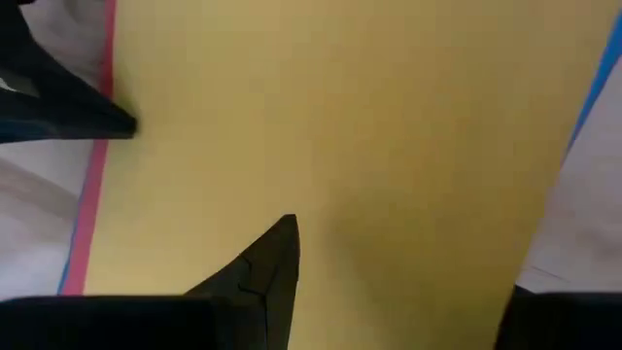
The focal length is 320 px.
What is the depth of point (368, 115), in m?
0.14
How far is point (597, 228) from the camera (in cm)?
11.9
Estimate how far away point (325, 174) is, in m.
0.15
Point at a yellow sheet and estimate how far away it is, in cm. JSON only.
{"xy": [370, 116], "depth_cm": 14.2}
